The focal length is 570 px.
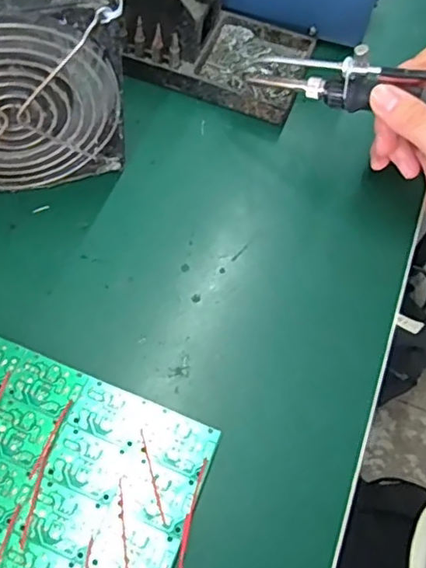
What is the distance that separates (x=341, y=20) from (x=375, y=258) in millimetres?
182

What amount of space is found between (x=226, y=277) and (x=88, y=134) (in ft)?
0.372

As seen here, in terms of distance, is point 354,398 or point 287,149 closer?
point 354,398

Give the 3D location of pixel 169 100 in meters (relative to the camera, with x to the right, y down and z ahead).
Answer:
(-0.030, -0.125, 0.389)

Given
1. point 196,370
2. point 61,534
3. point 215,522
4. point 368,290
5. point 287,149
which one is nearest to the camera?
point 61,534

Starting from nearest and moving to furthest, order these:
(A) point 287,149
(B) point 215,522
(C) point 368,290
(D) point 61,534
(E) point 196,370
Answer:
(D) point 61,534 → (B) point 215,522 → (E) point 196,370 → (C) point 368,290 → (A) point 287,149

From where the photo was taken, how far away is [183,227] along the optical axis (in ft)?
1.136

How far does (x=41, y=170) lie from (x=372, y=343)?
21.3 centimetres

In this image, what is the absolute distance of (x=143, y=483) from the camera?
0.261 meters

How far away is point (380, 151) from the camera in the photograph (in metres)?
0.354

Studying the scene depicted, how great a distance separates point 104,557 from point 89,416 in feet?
0.202

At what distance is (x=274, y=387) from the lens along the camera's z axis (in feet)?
1.011

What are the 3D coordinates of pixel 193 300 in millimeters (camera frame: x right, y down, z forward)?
(-11, 9, 324)

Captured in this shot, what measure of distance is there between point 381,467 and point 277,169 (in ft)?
2.734

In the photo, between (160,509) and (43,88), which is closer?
(160,509)

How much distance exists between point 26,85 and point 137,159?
9.7cm

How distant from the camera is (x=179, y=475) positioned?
0.266m

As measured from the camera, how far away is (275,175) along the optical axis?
37.0 cm

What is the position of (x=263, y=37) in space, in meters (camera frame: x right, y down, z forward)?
(0.036, -0.179, 0.418)

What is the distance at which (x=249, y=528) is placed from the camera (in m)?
0.275

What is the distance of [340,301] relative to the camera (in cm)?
33.2

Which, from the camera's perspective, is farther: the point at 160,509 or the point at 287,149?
the point at 287,149

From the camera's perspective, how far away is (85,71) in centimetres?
28.1
